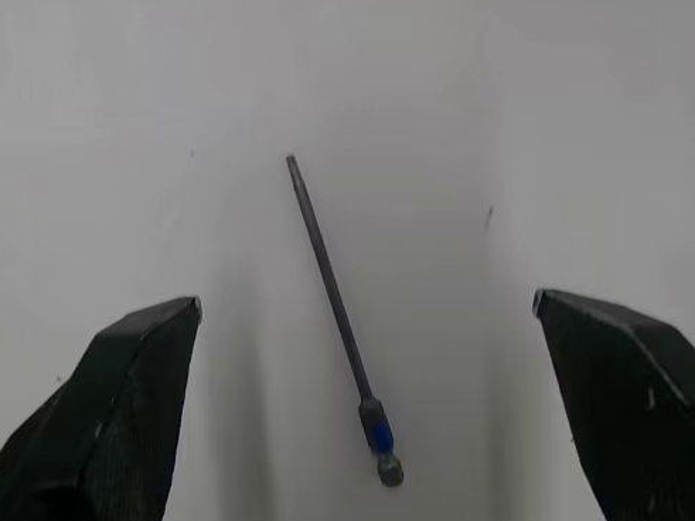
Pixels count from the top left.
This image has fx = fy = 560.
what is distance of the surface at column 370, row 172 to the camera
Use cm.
~15.0cm.
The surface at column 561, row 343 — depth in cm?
~9.5cm.
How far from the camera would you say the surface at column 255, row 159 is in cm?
~14.5cm.
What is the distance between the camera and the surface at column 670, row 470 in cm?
~6.8cm.
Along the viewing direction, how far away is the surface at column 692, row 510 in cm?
~6.5cm.
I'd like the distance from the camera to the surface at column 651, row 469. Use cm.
~7.1cm.
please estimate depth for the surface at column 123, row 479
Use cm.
~6.5cm.
